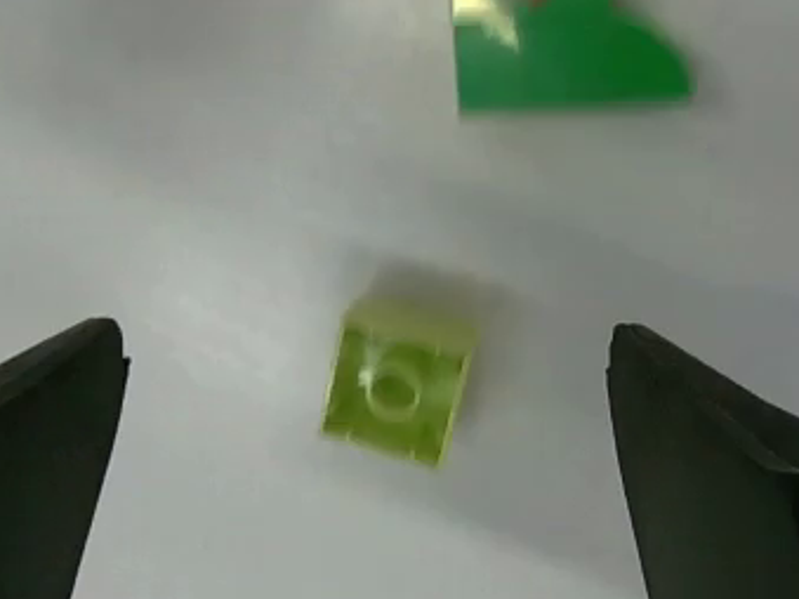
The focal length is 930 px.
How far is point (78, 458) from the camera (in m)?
0.13
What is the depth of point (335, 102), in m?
0.23
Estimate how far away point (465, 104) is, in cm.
19.2
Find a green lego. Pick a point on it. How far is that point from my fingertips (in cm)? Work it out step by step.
Where the fingertips would meet: at (361, 346), depth ≈ 14.9 cm
Green lego: at (406, 357), depth ≈ 21.6 cm
Ahead = object depth − fingertip depth = 21.6 − 14.9 = 6.7 cm
Right of the fingertips ≈ 0.8 cm
Down from the fingertips ≈ 1.1 cm
Distance = √(ahead² + right² + down²) = √(6.7² + 0.8² + 1.1²) = 6.8 cm
